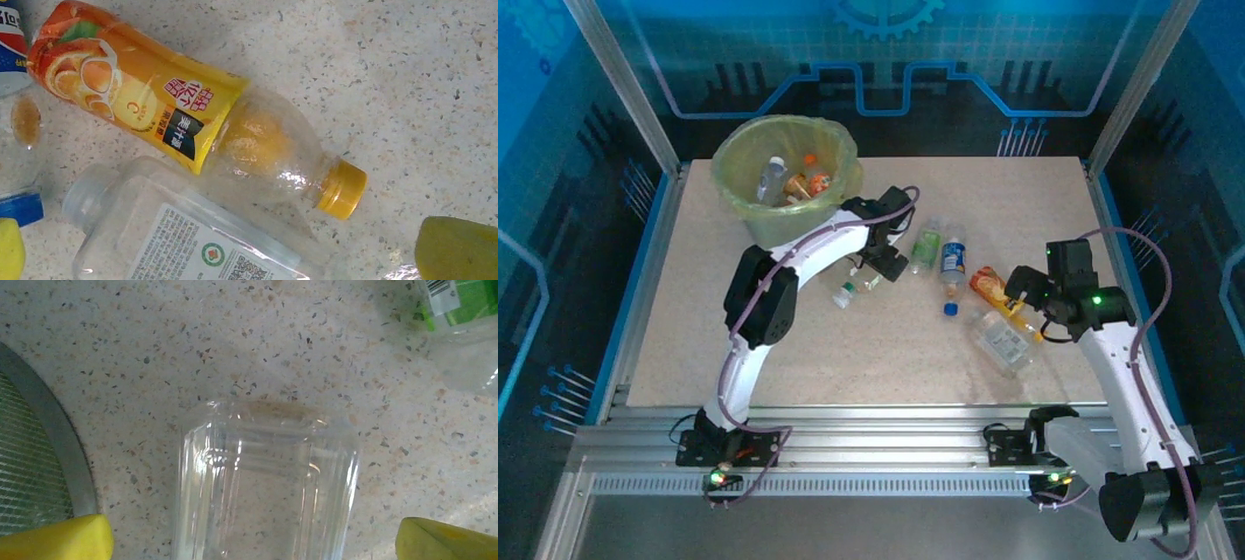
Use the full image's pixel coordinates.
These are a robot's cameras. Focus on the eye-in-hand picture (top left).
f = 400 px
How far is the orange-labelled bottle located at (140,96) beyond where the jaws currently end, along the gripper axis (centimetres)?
12.4 centimetres

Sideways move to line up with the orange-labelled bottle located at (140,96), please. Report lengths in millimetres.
left: 41 millimetres

